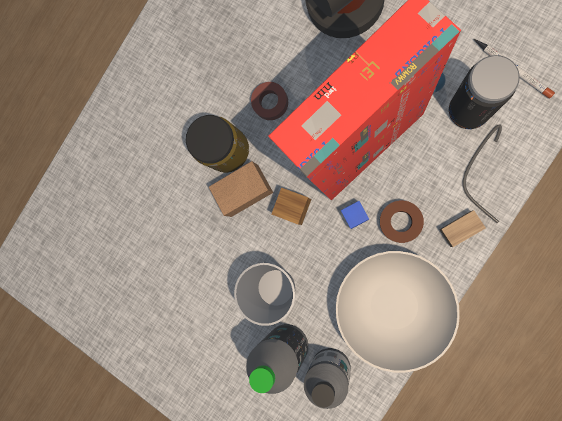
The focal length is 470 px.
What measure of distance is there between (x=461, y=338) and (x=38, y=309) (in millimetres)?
1055

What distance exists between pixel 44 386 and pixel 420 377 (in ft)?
3.862

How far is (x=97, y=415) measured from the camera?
149.3 centimetres

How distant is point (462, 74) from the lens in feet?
2.423

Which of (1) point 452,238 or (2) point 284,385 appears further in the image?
(1) point 452,238

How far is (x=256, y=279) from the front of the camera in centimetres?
75.6

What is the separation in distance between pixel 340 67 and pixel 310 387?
425mm

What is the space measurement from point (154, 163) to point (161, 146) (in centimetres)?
3.2

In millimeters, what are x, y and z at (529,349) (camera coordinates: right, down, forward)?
(669, 374, 1277)

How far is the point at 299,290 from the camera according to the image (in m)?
0.767

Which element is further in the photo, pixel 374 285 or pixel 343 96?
pixel 374 285

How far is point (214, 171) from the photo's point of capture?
2.637ft

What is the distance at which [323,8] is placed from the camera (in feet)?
2.287

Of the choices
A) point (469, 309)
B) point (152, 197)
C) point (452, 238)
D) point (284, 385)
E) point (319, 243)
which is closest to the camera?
point (284, 385)

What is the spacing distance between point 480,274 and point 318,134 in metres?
1.026

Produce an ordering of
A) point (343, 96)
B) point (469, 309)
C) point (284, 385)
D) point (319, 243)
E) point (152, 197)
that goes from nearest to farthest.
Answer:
point (343, 96), point (284, 385), point (319, 243), point (152, 197), point (469, 309)

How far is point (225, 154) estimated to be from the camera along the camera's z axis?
2.297 ft

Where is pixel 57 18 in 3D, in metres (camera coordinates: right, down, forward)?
(-0.754, -0.647, 1.597)

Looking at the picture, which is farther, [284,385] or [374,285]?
[374,285]

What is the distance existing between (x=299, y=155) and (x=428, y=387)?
3.577ft

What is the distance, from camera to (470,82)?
590 mm

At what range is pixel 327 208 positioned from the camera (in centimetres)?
76.6

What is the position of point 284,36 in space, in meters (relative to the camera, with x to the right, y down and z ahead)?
(0.006, -0.291, 0.794)
